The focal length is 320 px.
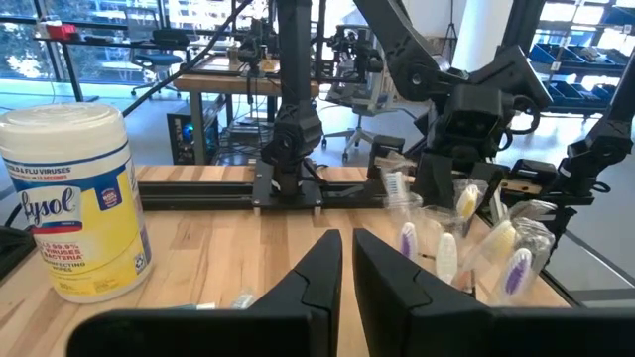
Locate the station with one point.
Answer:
[466, 233]

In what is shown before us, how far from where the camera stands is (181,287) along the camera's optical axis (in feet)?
1.331

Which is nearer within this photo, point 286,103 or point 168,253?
point 168,253

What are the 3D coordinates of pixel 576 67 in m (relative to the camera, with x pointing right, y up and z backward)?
(2.976, 1.314, -3.669)

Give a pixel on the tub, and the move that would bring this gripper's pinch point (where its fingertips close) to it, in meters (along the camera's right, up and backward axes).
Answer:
(72, 198), offset (-0.253, 0.002, -0.203)

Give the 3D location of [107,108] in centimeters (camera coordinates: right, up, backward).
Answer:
(-22.9, 7.9, -34.4)

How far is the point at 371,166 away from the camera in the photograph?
1.226ft

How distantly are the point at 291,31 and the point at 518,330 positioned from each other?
0.495m

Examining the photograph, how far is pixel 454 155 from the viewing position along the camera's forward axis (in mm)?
333

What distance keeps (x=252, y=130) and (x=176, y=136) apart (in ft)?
2.402

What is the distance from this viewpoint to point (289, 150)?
526 millimetres

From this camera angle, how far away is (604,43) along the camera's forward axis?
3.854m

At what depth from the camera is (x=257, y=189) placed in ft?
1.949

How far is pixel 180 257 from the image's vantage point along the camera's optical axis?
455 mm

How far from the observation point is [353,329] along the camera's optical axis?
36.6 centimetres

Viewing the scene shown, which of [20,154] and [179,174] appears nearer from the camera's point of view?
[20,154]

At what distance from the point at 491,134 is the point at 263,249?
1.117ft

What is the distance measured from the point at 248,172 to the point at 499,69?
513mm

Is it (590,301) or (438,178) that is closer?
(438,178)
